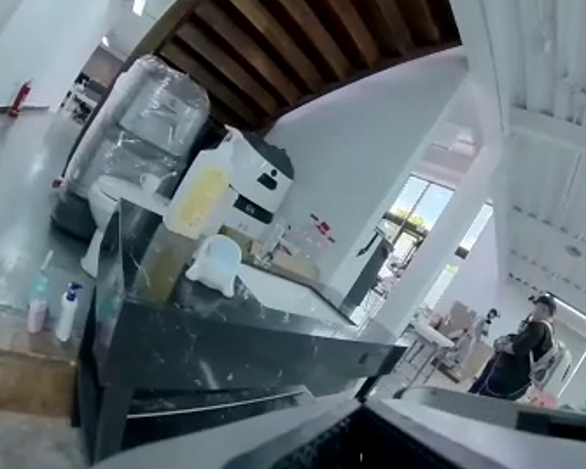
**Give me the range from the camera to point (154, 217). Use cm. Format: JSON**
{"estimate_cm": 71}

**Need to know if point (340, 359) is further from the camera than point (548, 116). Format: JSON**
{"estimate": false}

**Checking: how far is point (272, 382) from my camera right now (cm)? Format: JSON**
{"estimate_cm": 52}

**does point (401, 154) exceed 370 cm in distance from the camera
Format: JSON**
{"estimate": false}

